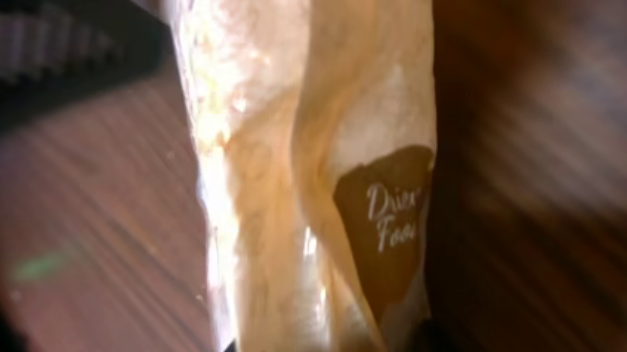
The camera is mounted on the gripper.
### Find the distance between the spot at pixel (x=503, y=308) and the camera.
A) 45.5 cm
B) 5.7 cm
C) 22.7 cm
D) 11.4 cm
D)

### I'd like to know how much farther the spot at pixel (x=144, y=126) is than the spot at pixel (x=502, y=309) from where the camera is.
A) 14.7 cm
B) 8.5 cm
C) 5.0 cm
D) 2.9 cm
B)

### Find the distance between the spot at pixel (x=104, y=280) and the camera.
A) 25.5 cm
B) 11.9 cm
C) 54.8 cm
A)

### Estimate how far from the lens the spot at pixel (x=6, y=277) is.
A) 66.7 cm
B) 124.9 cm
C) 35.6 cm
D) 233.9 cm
C)

